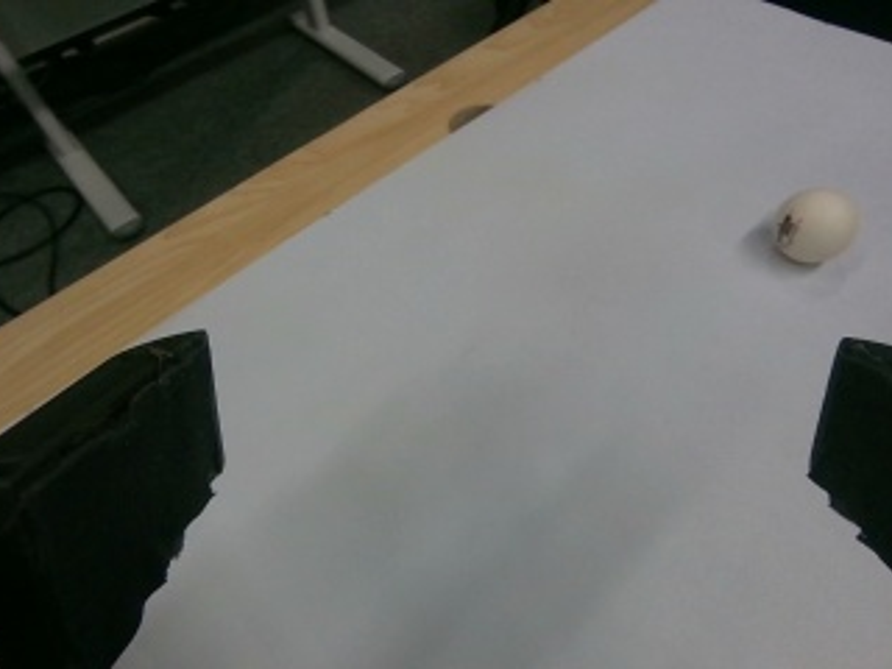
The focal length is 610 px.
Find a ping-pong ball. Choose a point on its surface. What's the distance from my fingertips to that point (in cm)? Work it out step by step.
Where the fingertips would meet: at (511, 375), depth ≈ 11.4 cm
Ping-pong ball: at (818, 213), depth ≈ 31.2 cm
Ahead = object depth - fingertip depth = 31.2 - 11.4 = 19.8 cm
Right of the fingertips ≈ 17.6 cm
Down from the fingertips ≈ -7.1 cm
Straight-line distance = sqrt(ahead^2 + right^2 + down^2) = sqrt(19.8^2 + 17.6^2 + (-7.1)^2) = 27.4 cm
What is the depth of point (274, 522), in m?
0.273
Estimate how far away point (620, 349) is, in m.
0.314
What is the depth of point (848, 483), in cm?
7.5
